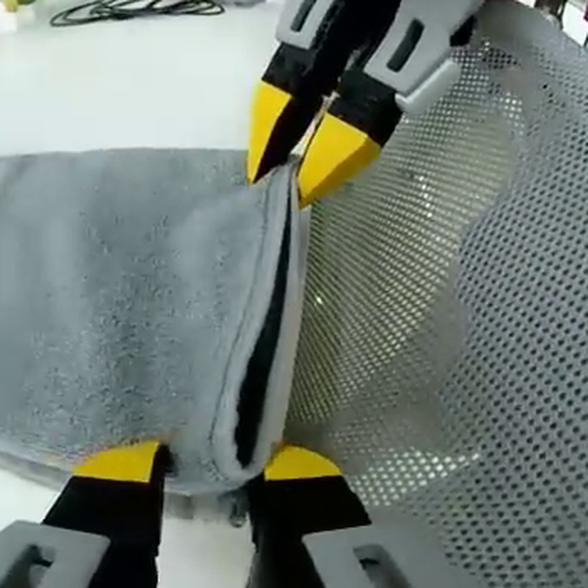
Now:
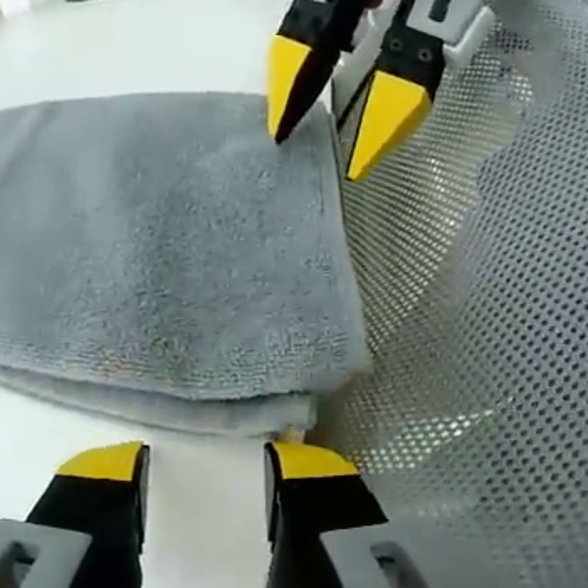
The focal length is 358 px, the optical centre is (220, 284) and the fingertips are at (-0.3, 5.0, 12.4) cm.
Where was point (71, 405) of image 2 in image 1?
[45, 483]
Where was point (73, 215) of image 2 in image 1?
[42, 293]
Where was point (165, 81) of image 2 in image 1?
[141, 128]
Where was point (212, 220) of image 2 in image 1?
[176, 306]
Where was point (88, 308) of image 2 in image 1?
[55, 400]
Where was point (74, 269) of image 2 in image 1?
[42, 355]
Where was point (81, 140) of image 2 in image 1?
[50, 202]
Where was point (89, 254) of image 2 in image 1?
[56, 341]
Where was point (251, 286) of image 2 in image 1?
[208, 381]
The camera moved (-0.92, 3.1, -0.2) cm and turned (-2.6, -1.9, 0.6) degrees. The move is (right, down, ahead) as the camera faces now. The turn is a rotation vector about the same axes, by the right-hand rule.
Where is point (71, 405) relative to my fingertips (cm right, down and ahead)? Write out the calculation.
Same point in image 1: (45, 483)
Lens distortion: too large to triangulate
Estimated depth ≈ 13.2 cm
Right of the camera ≈ -6.1 cm
Down from the camera ≈ 5.0 cm
From the fingertips = (right, down, depth) - fingertips = (-6.1, 5.0, 13.2) - (-0.3, 5.0, 12.4) = (-5.8, 0.0, 0.8) cm
Would the fingertips close on that exact spot? no
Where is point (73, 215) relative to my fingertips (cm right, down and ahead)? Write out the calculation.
Same point in image 1: (42, 293)
Lens distortion: too large to triangulate
Estimated depth ≈ 15.8 cm
Right of the camera ≈ -7.0 cm
Down from the camera ≈ -3.3 cm
From the fingertips = (right, down, depth) - fingertips = (-7.0, -3.3, 15.8) - (-0.3, 5.0, 12.4) = (-6.7, -8.3, 3.4) cm
Would the fingertips close on that exact spot? no
